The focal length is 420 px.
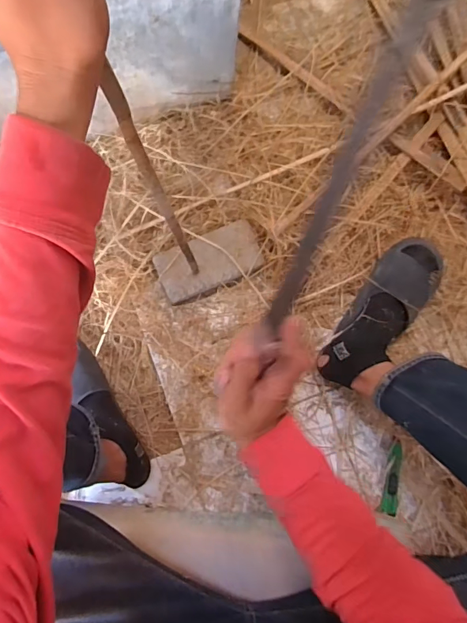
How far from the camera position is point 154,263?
2.797 ft

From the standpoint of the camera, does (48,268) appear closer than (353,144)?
Yes

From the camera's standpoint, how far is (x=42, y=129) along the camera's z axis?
0.748 feet

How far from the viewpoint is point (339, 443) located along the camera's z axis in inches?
33.54

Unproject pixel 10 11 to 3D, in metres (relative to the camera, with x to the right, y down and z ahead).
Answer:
(-0.108, -0.146, 0.195)

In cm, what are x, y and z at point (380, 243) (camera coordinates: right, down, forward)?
(30.8, -14.5, 93.4)

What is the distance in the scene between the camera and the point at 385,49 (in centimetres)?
99.3

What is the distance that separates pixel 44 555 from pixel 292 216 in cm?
70.5

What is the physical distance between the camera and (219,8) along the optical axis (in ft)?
2.340

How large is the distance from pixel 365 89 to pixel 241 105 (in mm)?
279

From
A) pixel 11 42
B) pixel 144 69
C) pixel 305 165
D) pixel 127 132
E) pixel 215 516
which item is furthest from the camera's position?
pixel 305 165

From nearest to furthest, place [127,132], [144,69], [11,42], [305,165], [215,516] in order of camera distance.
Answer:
[11,42] → [127,132] → [215,516] → [144,69] → [305,165]

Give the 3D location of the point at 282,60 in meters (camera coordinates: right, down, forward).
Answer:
(0.109, -0.573, 0.978)

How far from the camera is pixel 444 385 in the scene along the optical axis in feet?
2.136

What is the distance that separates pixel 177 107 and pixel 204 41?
164 mm

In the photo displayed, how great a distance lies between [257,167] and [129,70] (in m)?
0.322

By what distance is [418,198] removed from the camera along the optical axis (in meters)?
0.949

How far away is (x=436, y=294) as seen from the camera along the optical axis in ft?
2.994

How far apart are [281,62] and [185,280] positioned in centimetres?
56.9

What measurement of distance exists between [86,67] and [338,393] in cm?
77.1

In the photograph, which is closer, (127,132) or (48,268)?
(48,268)

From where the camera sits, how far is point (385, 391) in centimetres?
71.6

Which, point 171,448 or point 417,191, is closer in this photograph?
point 171,448
